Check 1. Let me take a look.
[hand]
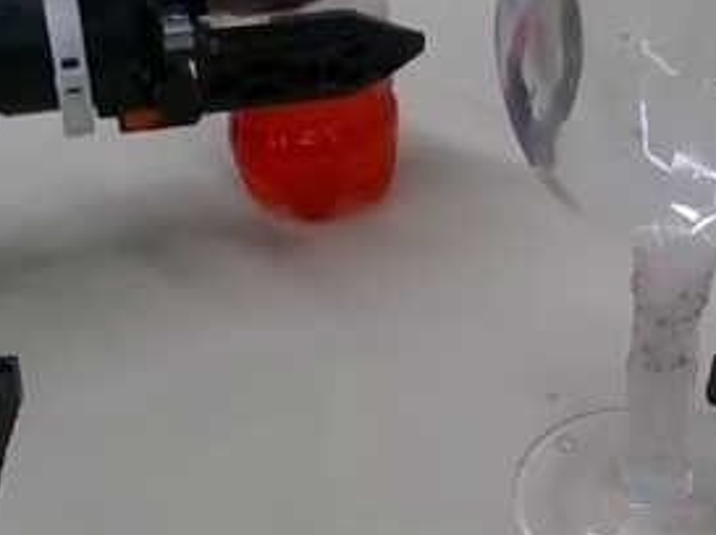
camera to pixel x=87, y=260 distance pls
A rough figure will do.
15 inches

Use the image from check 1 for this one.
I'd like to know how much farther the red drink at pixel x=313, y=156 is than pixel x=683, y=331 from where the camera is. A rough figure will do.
6 inches

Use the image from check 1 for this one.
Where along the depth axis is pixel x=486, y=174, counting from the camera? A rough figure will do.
15 inches

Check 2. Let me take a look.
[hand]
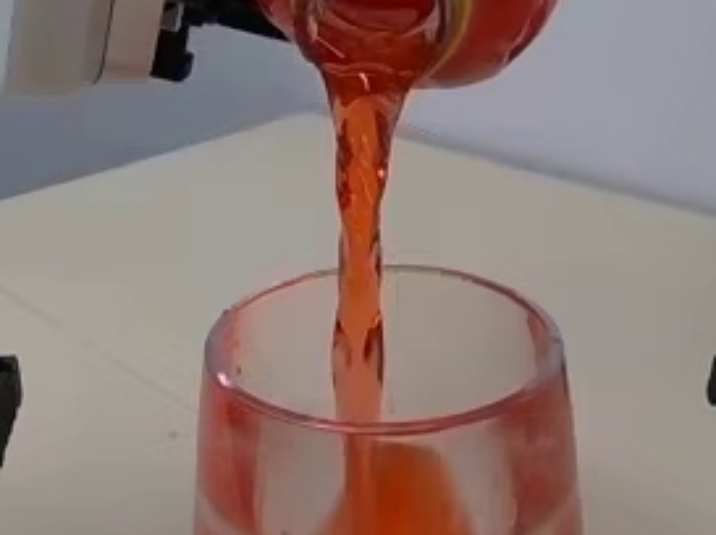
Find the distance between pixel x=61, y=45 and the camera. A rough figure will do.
7 inches

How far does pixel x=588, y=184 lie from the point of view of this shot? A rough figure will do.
29 inches

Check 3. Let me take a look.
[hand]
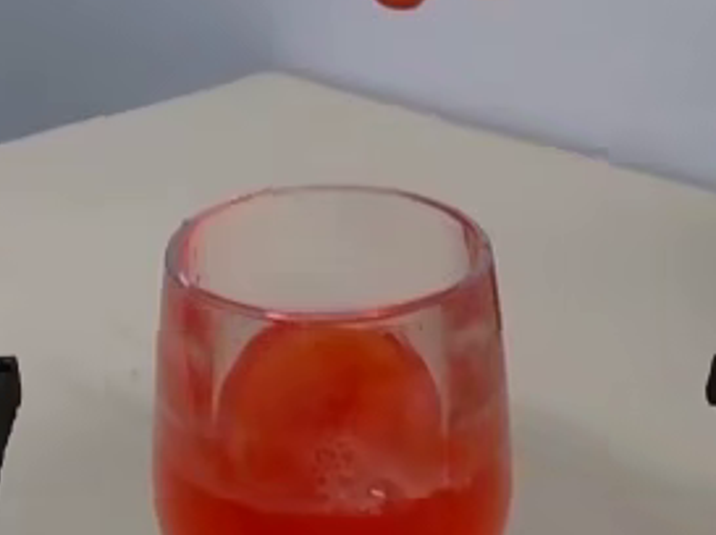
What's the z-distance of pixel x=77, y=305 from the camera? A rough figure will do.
21 inches

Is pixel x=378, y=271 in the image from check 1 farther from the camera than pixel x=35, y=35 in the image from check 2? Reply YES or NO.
YES

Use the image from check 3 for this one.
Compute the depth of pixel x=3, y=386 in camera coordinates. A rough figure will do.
4 inches

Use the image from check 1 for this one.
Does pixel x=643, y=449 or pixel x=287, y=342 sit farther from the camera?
pixel x=287, y=342

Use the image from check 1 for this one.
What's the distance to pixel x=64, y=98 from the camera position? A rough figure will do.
13 inches

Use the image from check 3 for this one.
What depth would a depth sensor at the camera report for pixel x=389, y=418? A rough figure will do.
6 inches

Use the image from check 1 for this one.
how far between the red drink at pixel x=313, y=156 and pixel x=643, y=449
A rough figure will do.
7 inches

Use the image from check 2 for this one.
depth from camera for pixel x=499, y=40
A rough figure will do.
7 inches

